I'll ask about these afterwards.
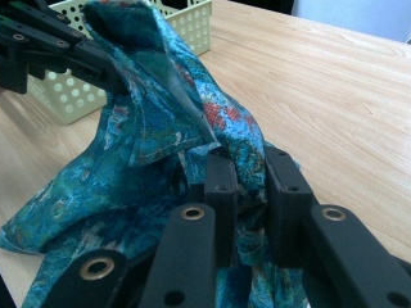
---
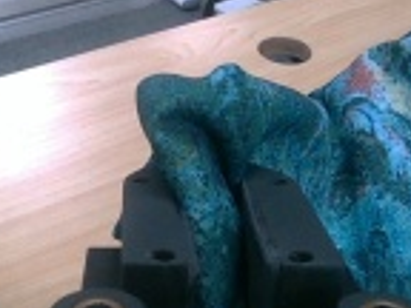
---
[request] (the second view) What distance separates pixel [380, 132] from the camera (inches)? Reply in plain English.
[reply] Depth: 6.6 in.
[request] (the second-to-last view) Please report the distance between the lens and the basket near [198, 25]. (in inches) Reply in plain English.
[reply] Approximately 16.9 in.
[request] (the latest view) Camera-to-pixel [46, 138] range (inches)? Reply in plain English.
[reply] The camera is 18.1 in from pixel [46, 138].
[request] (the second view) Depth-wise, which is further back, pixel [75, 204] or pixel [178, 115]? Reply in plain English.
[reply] The more distant is pixel [75, 204].
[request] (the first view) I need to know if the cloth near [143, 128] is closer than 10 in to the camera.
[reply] Yes.
